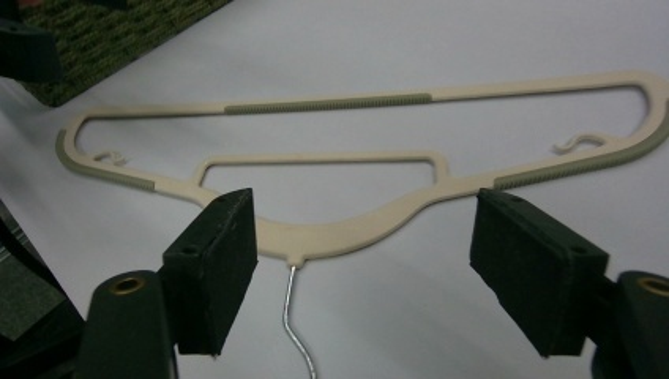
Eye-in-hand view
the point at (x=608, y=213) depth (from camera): 161 mm
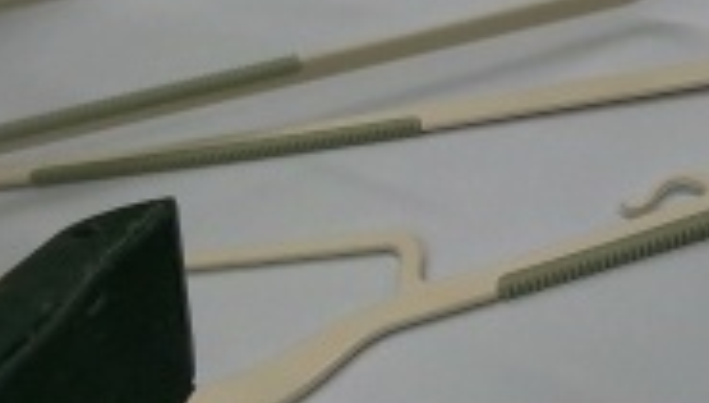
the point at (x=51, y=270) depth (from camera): 79 mm
